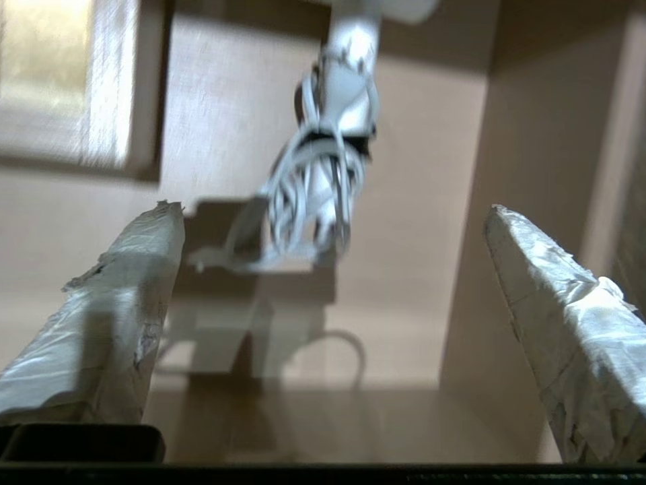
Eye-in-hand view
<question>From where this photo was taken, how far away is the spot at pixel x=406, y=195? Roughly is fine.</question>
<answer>0.36m.</answer>
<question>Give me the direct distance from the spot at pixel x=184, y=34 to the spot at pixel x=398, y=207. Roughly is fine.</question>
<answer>0.20m.</answer>
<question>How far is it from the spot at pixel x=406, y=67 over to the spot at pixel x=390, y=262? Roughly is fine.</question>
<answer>0.15m.</answer>
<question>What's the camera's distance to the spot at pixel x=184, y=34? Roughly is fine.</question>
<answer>0.29m.</answer>
